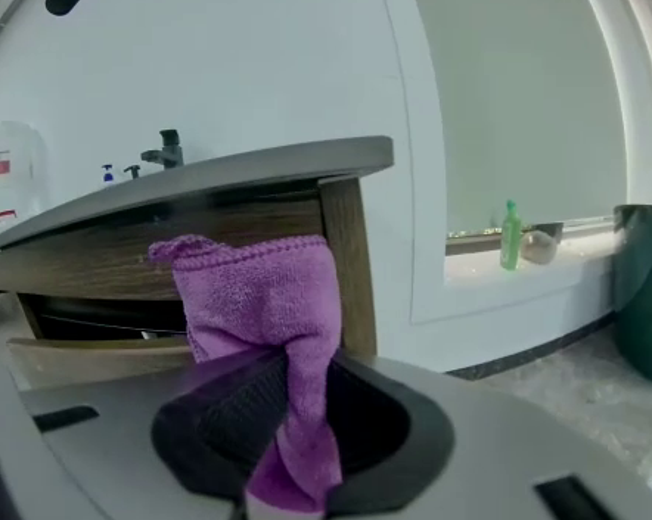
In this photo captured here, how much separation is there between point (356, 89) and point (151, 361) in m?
0.639

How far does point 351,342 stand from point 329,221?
6.7 centimetres

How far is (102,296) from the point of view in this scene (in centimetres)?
11.2

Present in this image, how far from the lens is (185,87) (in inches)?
17.29

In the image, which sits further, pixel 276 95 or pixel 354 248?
pixel 276 95

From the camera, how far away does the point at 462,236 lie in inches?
32.18

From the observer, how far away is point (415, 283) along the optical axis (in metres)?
0.626

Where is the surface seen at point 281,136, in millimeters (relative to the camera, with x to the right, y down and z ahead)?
(-110, -311, 499)

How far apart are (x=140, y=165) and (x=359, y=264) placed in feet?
2.441

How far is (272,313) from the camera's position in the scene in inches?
3.80

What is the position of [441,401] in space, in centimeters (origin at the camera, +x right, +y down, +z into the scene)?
(3.6, 4.3, 6.0)

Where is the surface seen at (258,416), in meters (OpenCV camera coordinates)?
(-0.025, 0.063, 0.077)

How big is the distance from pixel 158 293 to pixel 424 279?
64.0 cm

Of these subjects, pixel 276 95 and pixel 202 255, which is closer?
pixel 202 255

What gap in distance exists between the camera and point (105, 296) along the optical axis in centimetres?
11.2

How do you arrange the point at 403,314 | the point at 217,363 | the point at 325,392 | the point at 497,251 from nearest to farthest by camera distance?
the point at 217,363 < the point at 325,392 < the point at 403,314 < the point at 497,251

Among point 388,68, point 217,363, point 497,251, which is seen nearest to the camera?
point 217,363

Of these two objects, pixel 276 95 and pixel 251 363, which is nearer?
pixel 251 363

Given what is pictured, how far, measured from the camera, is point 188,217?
9.9 cm

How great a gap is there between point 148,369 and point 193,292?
80 mm

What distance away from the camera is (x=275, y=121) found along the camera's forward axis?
486mm

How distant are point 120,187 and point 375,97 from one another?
0.593 meters

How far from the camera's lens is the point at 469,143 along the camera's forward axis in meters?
0.606
